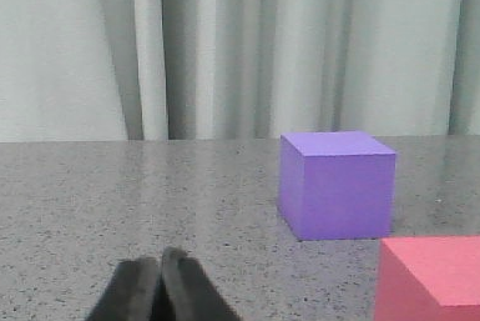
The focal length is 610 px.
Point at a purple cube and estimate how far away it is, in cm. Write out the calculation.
Location: (337, 175)
Edges: (279, 185), (393, 185)
Size in pixels = 393 - 279 = 114 px
Real size ≈ 7.9 cm
Depth = focal length × real size / size in pixels = 610 × 7.9 / 114 = 42.3 cm
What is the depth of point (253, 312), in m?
0.33
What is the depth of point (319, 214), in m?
0.41
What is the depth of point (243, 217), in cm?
45.1
